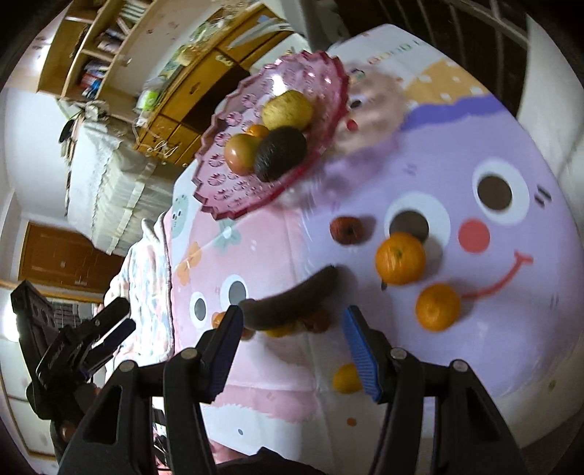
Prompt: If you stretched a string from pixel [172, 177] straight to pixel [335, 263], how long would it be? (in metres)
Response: distance from pixel [172, 177] to pixel [335, 263] is roughly 1.57 m

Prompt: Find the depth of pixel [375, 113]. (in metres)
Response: Seen from the camera, pixel [375, 113] lies at a depth of 0.23 m.

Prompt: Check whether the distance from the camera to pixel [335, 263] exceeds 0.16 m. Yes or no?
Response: Yes

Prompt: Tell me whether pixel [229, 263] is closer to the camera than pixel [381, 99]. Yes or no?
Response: No

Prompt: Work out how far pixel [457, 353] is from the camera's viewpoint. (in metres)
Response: The z-distance from the camera to pixel [457, 353] is 0.14 m.

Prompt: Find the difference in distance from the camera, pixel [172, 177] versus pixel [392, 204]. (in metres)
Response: The depth gap between pixel [392, 204] and the farther pixel [172, 177] is 1.18 m.

